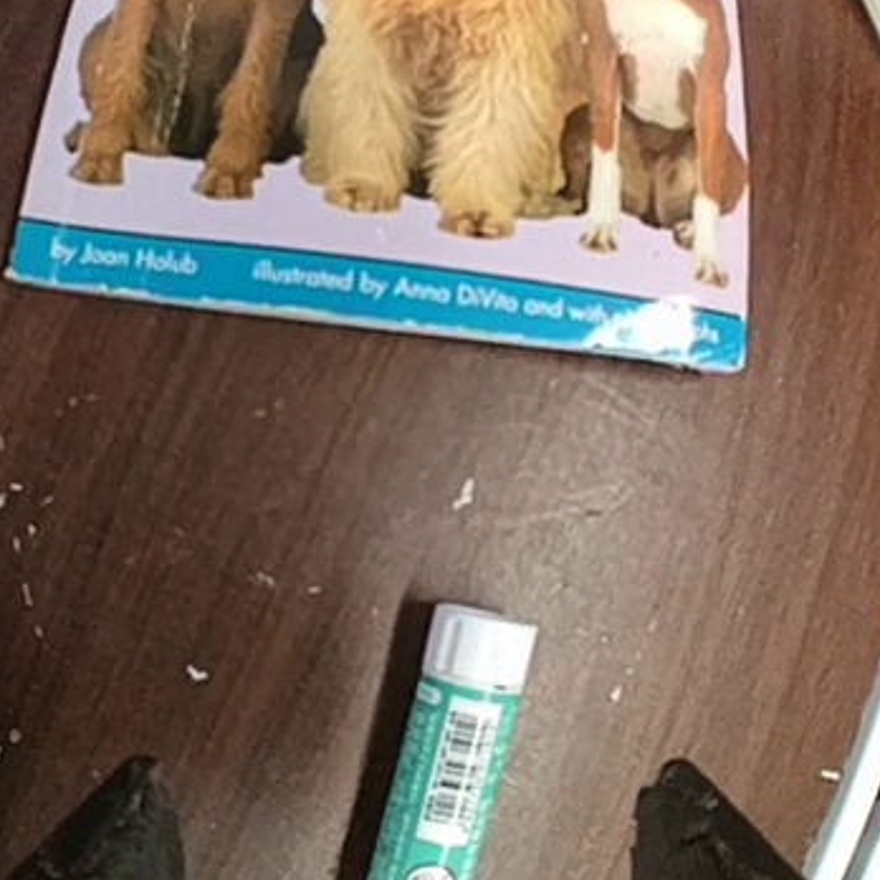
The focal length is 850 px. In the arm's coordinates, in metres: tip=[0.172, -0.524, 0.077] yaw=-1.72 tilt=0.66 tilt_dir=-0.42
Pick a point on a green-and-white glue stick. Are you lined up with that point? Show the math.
Green-and-white glue stick: at (481, 651)
Spot straight below the gripper: (338, 708)
Offset right in the picture ≈ 0.023 m
Offset up in the picture ≈ 0.014 m
Picture right, in the arm's axes = (cos(yaw), sin(yaw)) = (cos(-1.72), sin(-1.72)) = (-0.149, -0.989)
Picture up, in the arm's axes = (-sin(yaw), cos(yaw)) = (0.989, -0.149)
Move = offset right · picture right + offset up · picture up = 0.023 · (-0.149, -0.989) + 0.014 · (0.989, -0.149) = (0.010, -0.025) m
Goal = tip + move = (0.172, -0.524) + (0.010, -0.025) = (0.182, -0.549) m
Length of the move = √(0.010² + (-0.025)²) = 0.027 m
Lined up (within 0.02 m)? 0.027 ≥ 0.02, so no
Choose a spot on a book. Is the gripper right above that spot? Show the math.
Book: at (403, 51)
Spot straight below the gripper: (338, 708)
Offset right in the picture ≈ 0.009 m
Offset up in the picture ≈ 0.132 m
Picture right, in the arm's axes = (cos(yaw), sin(yaw)) = (cos(-1.72), sin(-1.72)) = (-0.149, -0.989)
Picture up, in the arm's axes = (-sin(yaw), cos(yaw)) = (0.989, -0.149)
Move = offset right · picture right + offset up · picture up = 0.009 · (-0.149, -0.989) + 0.132 · (0.989, -0.149) = (0.129, -0.029) m
Goal = tip + move = (0.172, -0.524) + (0.129, -0.029) = (0.301, -0.553) m
Length of the move = √(0.129² + (-0.029)²) = 0.132 m
Lined up (within 0.02 m)? 0.132 ≥ 0.02, so no
